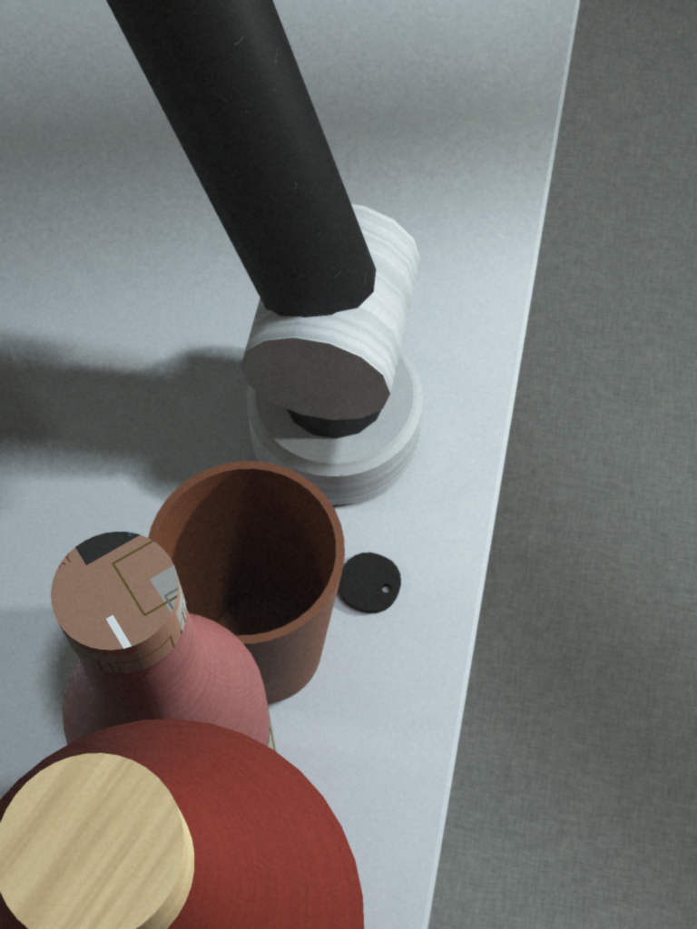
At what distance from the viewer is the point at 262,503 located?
0.502m

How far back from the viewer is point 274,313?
49.1 cm

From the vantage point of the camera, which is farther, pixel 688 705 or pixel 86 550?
pixel 688 705

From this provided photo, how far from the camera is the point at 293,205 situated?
437mm

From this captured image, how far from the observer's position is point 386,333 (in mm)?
496

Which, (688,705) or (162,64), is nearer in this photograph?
(162,64)

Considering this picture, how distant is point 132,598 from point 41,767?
0.045 meters

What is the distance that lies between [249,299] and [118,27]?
0.185 m

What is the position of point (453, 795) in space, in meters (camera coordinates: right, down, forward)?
(0.100, 0.314, 1.299)

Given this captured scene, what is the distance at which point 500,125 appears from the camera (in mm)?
682

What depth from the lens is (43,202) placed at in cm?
66.2

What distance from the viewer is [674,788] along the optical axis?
1.301 meters

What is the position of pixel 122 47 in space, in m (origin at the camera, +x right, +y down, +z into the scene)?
(-0.117, -0.216, 0.707)

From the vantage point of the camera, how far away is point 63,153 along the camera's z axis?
67.5 centimetres

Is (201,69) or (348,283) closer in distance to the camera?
(201,69)

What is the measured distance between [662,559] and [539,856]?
33.3 cm

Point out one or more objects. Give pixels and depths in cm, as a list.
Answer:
- cup (258,562): 54.0 cm

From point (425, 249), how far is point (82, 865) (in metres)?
0.470
